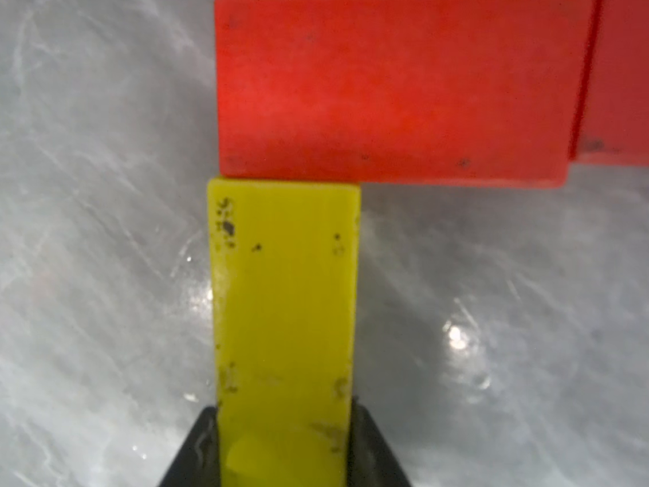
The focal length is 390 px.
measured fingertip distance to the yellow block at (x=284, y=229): 53 millimeters
